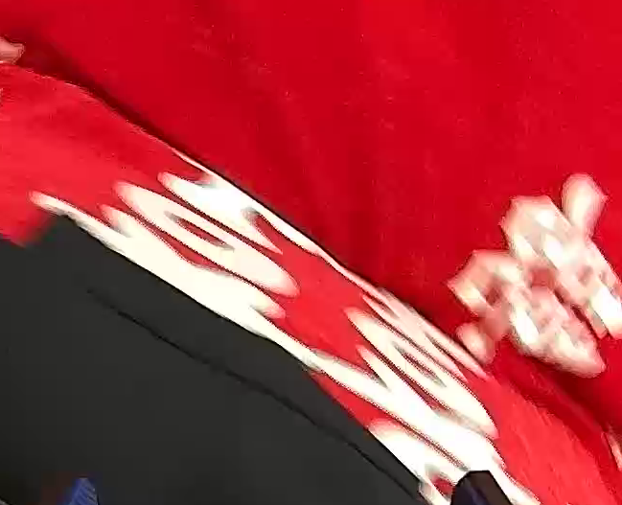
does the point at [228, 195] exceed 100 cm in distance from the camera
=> no
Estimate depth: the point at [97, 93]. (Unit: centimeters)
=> approximately 48 cm
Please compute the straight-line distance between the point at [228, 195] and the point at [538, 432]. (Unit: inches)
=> approximately 14 in
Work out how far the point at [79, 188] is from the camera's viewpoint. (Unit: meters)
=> approximately 0.38 m
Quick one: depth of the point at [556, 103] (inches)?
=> approximately 21 in
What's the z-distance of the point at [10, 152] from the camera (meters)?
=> approximately 0.37 m
